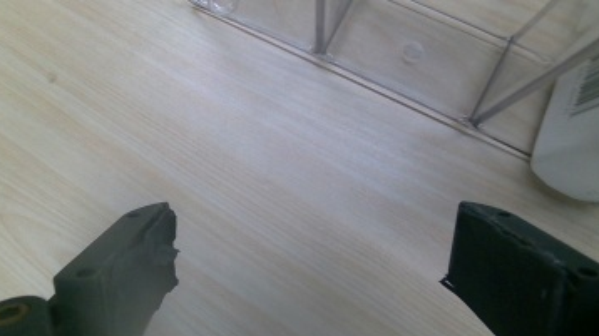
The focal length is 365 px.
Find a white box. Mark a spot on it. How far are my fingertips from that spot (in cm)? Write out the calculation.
Where the fingertips would meet: pixel (307, 221), depth ≈ 11.2 cm
White box: pixel (595, 126), depth ≈ 12.7 cm
Forward = object depth - fingertip depth = 12.7 - 11.2 = 1.5 cm
Right of the fingertips ≈ 10.3 cm
Down from the fingertips ≈ -3.3 cm
Straight-line distance = √(forward² + right² + down²) = √(1.5² + 10.3² + (-3.3)²) = 10.9 cm
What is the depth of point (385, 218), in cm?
17.6
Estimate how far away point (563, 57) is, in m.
0.168
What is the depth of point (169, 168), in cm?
19.1
